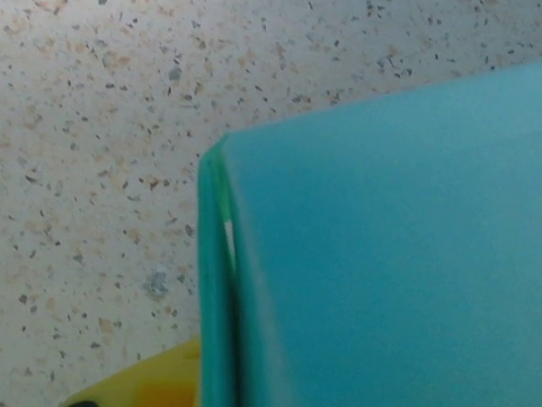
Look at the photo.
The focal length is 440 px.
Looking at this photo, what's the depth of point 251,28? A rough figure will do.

approximately 15 centimeters

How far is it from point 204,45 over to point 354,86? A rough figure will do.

approximately 5 centimeters

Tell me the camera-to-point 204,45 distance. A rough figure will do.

approximately 15 centimeters

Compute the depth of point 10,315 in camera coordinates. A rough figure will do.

approximately 13 centimeters

